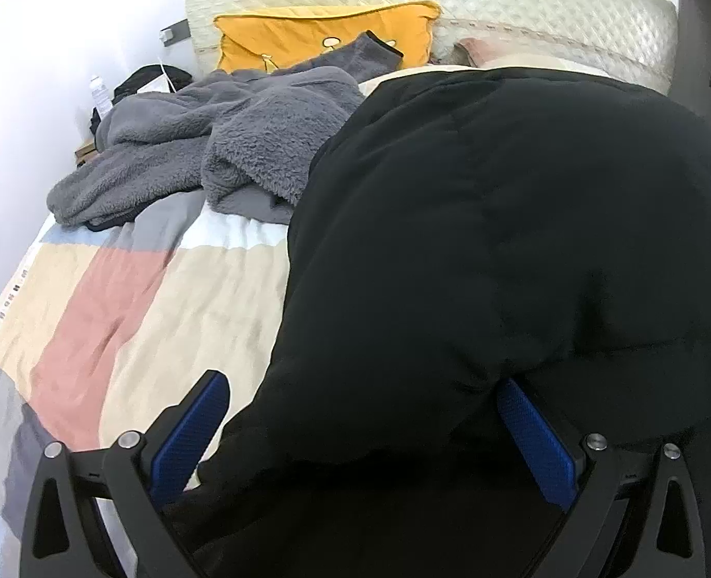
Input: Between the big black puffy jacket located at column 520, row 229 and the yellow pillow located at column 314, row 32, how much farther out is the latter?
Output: Roughly 54.8 centimetres.
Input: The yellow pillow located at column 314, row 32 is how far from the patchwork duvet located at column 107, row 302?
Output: Roughly 79.7 centimetres.
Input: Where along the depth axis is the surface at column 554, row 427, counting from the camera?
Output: Roughly 7.1 centimetres.
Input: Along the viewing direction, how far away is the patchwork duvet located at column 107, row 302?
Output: Roughly 26.6 centimetres.
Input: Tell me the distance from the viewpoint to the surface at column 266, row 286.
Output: Roughly 25.4 centimetres.
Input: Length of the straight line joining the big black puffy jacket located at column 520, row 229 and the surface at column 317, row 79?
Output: Roughly 40.4 centimetres.
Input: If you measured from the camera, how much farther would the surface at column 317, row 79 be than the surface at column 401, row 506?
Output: Roughly 25.5 centimetres.
